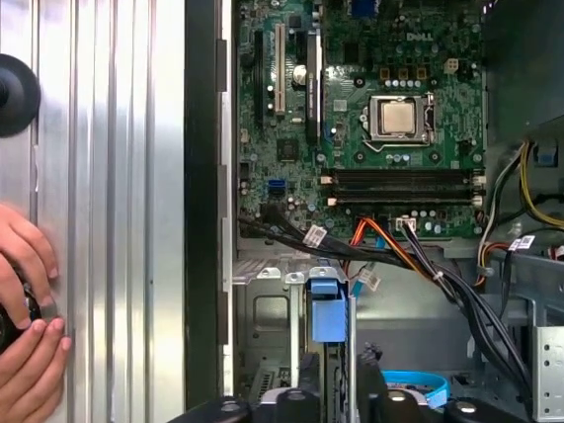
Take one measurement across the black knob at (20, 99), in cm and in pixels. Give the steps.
Physical size ≈ 7.3 cm
Edges: (20, 60), (20, 131)
Size in pixels = 131 - 60 = 71 px
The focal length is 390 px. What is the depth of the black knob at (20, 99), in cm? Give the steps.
Distance = focal length * physical size / size in pixels = 390 * 7.3 / 71 = 40.1 cm
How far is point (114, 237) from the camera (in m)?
0.40
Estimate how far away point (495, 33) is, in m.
0.38
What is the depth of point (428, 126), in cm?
38.7
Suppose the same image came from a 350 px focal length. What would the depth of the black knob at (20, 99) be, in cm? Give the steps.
Distance = focal length * physical size / size in pixels = 350 * 7.3 / 71 = 36.0 cm
